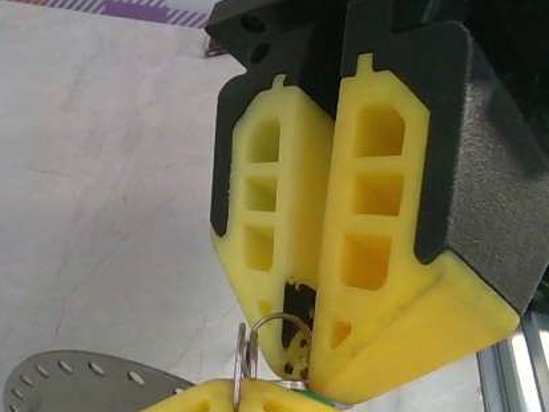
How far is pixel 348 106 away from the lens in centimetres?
10.0

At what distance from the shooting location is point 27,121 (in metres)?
0.437

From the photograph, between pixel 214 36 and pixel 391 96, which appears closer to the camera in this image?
pixel 391 96

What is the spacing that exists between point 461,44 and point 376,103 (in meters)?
0.017

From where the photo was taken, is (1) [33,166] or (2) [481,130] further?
(1) [33,166]

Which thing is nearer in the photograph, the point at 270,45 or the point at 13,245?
the point at 270,45

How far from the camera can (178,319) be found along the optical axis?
1.006ft

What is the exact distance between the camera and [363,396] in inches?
4.08

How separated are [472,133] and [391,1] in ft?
0.095

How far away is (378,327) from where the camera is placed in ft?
0.301

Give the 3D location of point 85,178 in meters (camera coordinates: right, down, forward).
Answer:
(-0.145, -0.021, 0.390)

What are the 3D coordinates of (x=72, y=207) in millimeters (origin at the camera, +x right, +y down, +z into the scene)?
(-146, 1, 366)

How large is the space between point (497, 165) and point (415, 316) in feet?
0.097

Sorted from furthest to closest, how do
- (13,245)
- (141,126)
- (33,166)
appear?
(141,126) → (33,166) → (13,245)

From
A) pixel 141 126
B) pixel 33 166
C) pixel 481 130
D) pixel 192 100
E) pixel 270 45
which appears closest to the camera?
pixel 481 130

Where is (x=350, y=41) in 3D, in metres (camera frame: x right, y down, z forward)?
(0.014, -0.031, 0.101)

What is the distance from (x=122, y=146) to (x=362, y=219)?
1.190ft

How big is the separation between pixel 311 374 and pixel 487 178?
0.048 metres

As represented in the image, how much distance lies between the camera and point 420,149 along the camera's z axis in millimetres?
89

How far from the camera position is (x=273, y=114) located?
0.115 m

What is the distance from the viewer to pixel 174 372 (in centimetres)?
28.1

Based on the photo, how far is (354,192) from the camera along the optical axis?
0.097 meters

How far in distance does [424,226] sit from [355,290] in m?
0.018
